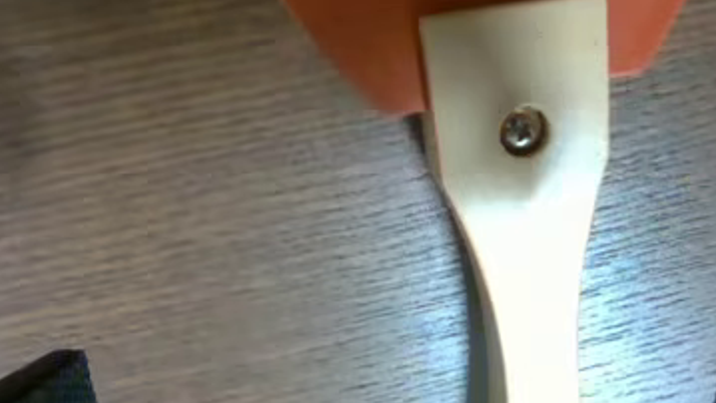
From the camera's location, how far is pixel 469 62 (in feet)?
0.371

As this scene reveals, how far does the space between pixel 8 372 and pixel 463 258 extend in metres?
0.102

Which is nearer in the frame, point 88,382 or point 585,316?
point 88,382

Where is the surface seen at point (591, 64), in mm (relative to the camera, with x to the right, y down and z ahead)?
(43, -25, 115)

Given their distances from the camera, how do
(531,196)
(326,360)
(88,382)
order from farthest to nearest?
(326,360)
(531,196)
(88,382)

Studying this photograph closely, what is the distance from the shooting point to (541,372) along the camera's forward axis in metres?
0.142

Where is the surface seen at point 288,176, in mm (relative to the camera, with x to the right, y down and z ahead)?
(-14, -5, 136)

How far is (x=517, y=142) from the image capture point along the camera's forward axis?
4.72 inches

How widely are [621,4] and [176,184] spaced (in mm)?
93

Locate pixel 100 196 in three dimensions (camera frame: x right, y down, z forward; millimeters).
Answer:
(-52, -1, 134)

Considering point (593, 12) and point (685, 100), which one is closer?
point (593, 12)

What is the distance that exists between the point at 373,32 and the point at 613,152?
0.064 meters

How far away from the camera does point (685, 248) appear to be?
15.2cm

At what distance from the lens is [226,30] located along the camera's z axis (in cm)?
12.4

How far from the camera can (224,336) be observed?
5.87 inches

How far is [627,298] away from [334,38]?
3.82 inches

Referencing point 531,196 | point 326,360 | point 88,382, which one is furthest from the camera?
point 326,360

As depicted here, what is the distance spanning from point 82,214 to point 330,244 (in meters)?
0.051

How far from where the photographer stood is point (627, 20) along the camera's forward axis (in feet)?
0.376

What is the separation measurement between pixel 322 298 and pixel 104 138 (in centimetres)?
5.7

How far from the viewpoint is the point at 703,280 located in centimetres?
15.6

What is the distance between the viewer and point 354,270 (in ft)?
0.479

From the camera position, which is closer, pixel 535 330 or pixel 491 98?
pixel 491 98
